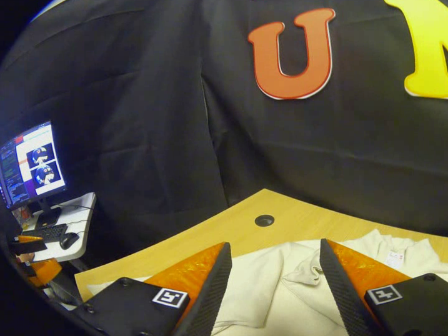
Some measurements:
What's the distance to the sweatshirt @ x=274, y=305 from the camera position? about 27.2 centimeters
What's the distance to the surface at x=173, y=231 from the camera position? about 96.9 centimeters
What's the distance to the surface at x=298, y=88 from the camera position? about 48.9 centimeters
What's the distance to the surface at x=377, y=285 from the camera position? about 6.4 centimeters
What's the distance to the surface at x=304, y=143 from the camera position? about 53.6 centimeters
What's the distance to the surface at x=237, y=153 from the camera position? about 83.2 centimeters
